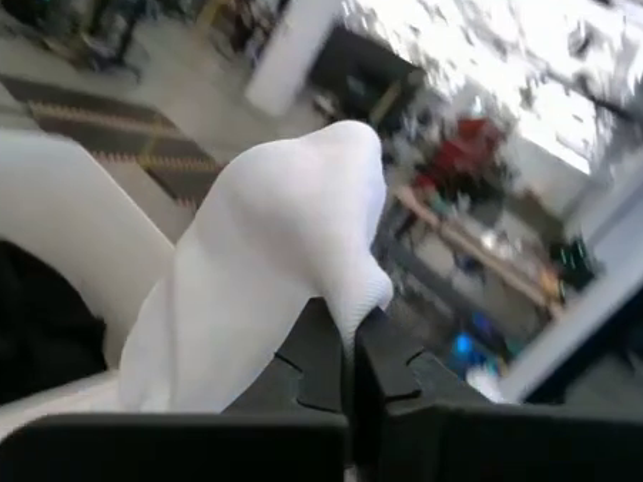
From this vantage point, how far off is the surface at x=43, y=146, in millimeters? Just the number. 573
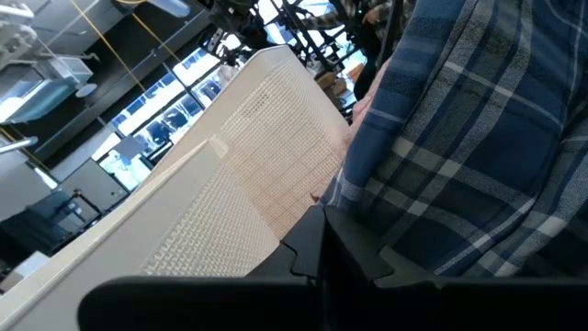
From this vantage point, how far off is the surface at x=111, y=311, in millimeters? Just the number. 36
